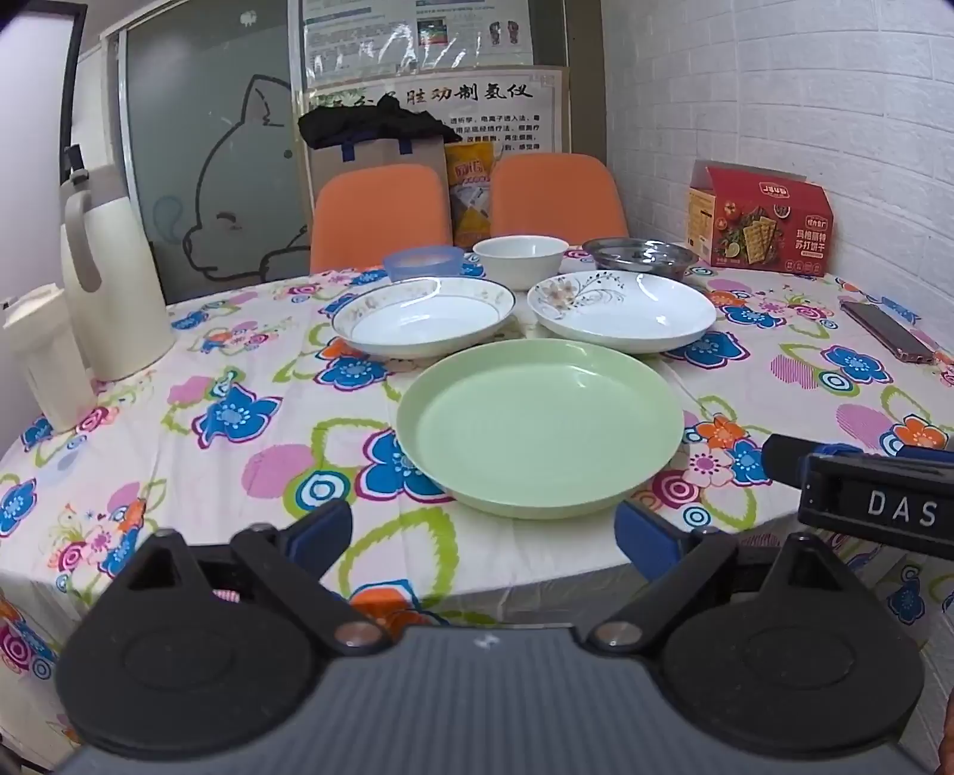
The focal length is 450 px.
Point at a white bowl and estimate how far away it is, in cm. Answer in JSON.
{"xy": [518, 262], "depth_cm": 47.7}
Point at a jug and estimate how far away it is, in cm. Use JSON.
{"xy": [114, 337], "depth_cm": 37.2}
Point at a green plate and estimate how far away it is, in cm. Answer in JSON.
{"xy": [528, 428], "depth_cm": 28.7}
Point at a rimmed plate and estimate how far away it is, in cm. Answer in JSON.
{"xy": [422, 316], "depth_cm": 45.7}
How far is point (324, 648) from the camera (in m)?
0.057
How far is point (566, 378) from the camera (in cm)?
33.9
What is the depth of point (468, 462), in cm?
26.1
